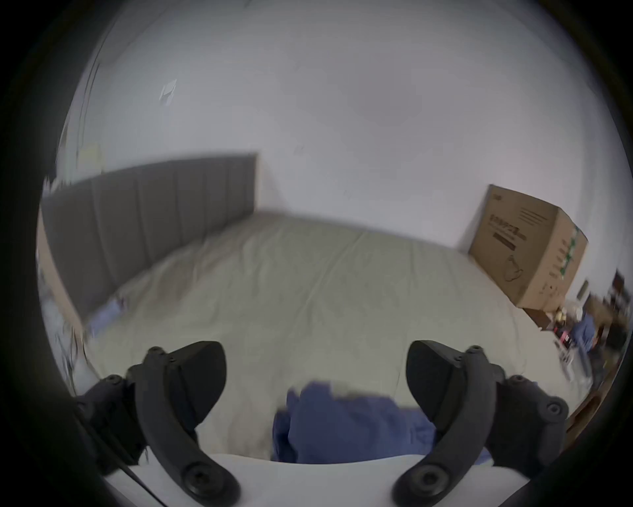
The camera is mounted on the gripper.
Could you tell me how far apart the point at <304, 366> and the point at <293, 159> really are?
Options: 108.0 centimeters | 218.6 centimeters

108.0 centimeters

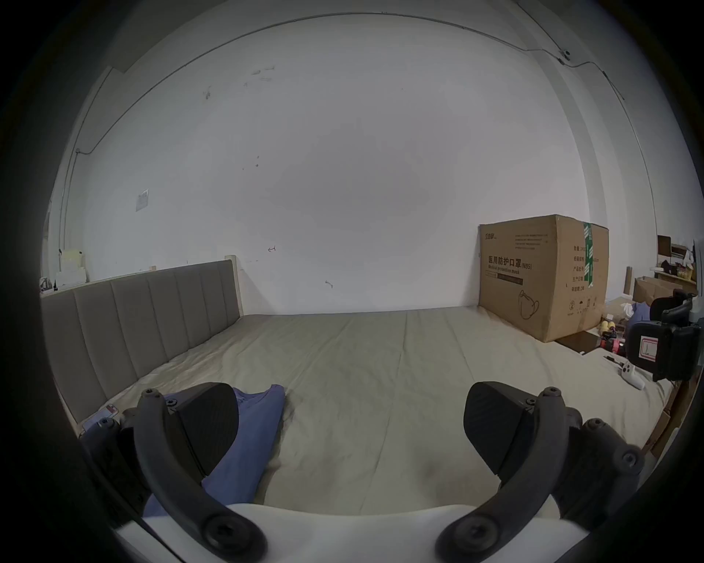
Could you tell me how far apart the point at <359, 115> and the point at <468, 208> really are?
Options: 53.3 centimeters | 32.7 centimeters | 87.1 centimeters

87.1 centimeters

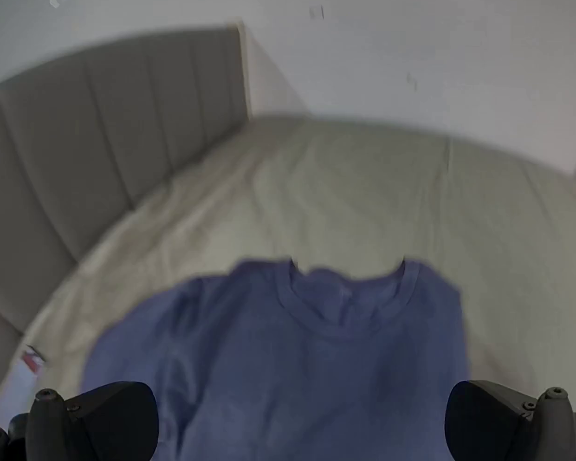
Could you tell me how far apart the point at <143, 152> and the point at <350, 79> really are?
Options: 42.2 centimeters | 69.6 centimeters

69.6 centimeters

